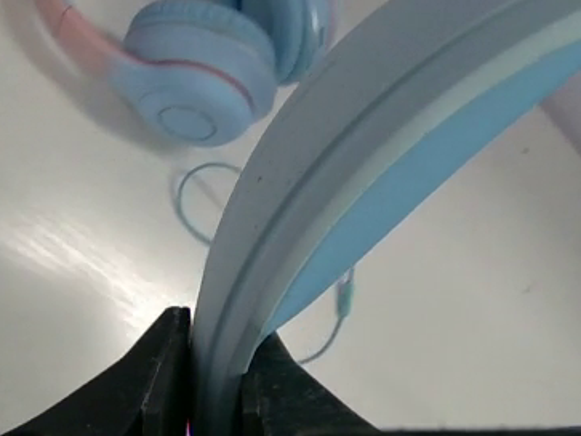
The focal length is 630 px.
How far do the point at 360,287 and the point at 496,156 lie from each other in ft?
0.75

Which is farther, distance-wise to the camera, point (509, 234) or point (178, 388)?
point (509, 234)

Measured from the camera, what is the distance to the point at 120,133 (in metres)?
0.36

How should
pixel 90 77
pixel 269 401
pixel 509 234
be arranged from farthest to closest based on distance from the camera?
1. pixel 509 234
2. pixel 90 77
3. pixel 269 401

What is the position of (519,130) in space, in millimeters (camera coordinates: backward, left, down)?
(-641, -224, -85)

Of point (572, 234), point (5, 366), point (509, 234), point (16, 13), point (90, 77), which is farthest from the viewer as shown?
point (572, 234)

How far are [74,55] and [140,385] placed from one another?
298 millimetres

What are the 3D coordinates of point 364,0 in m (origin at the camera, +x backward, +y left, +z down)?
(-0.520, -0.058, -0.174)

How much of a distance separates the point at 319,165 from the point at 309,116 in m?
0.01

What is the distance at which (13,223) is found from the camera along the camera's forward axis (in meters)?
0.32

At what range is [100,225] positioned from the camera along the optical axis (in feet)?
1.14

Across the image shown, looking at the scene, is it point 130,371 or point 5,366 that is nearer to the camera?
point 130,371

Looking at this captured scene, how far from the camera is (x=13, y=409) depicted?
30.0 centimetres

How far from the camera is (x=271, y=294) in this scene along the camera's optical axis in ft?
0.33

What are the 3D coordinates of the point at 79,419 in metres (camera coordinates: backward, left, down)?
(-0.080, 0.028, 0.027)

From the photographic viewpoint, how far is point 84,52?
32.8 cm

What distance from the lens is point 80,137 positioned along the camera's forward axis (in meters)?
0.35

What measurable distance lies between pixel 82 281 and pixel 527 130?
0.49m

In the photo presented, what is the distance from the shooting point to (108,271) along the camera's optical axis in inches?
13.55

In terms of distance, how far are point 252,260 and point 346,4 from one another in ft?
1.46

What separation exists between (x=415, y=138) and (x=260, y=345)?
0.05 m

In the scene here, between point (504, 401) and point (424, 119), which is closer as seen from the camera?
point (424, 119)

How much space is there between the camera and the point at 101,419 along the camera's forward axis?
8.0 centimetres
